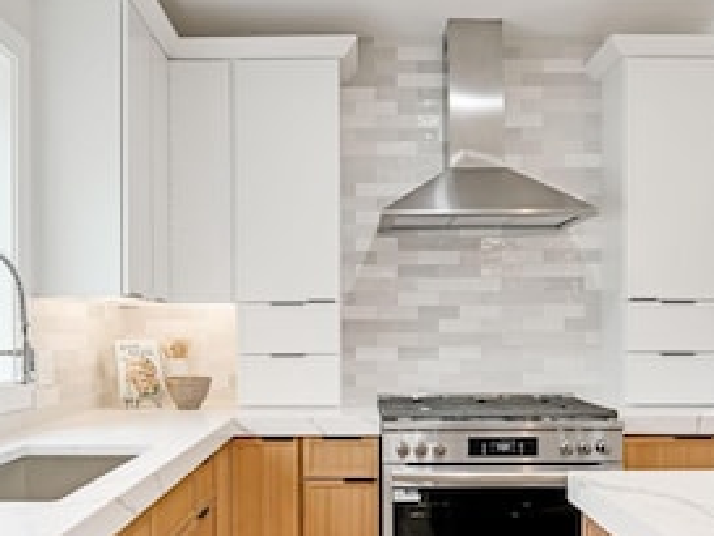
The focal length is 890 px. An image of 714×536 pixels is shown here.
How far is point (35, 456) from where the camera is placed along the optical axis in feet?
7.87

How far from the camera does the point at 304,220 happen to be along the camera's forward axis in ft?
11.8

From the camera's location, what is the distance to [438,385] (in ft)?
12.8

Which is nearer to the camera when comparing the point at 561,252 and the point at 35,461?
the point at 35,461

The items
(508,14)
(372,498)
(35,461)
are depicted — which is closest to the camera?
(35,461)

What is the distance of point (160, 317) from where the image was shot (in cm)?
390

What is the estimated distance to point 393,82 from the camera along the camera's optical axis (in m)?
4.02

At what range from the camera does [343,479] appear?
3206mm

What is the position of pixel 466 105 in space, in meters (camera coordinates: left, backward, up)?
(-0.46, -3.80, 0.67)

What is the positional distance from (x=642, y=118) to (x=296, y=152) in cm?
141

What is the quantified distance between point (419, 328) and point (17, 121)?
1.86 metres

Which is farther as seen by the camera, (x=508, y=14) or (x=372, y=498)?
(x=508, y=14)

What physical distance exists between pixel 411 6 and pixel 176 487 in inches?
88.6

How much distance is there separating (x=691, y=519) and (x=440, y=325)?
260cm

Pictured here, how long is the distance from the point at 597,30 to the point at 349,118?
3.72ft

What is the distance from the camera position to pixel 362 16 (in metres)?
3.77

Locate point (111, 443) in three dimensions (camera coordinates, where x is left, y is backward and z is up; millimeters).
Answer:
(700, -2480, -501)

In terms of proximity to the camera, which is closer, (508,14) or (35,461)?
(35,461)

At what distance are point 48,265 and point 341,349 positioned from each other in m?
1.31

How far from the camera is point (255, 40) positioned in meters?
3.63

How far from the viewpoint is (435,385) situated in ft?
12.8

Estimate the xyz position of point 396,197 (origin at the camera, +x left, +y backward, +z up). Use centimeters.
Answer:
(-17, -398, 30)

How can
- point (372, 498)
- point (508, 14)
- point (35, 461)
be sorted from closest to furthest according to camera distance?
1. point (35, 461)
2. point (372, 498)
3. point (508, 14)
